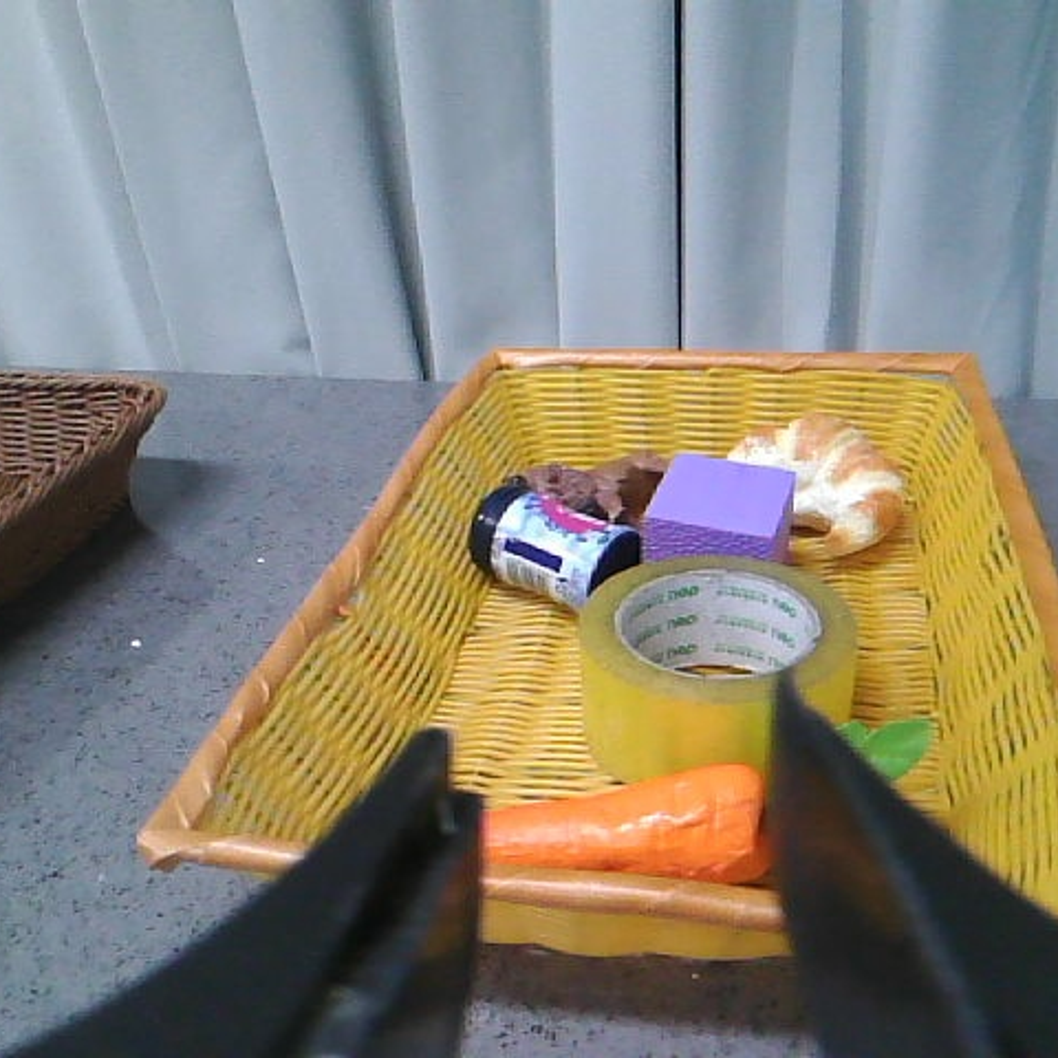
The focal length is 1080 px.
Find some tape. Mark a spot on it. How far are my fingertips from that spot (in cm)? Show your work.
Where the fingertips would meet: pixel (624, 801), depth ~ 11.7 cm
Tape: pixel (688, 640), depth ~ 48.3 cm
Ahead = object depth - fingertip depth = 48.3 - 11.7 = 36.6 cm
Right of the fingertips ~ 3.8 cm
Down from the fingertips ~ 2.9 cm
Straight-line distance = sqrt(ahead**2 + right**2 + down**2) = sqrt(36.6**2 + 3.8**2 + 2.9**2) = 36.9 cm
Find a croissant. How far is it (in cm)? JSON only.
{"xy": [847, 479], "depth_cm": 55.1}
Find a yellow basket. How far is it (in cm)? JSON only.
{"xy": [406, 640], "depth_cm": 48.0}
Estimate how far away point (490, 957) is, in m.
0.365
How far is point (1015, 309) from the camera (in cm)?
72.9
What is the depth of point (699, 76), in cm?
67.2
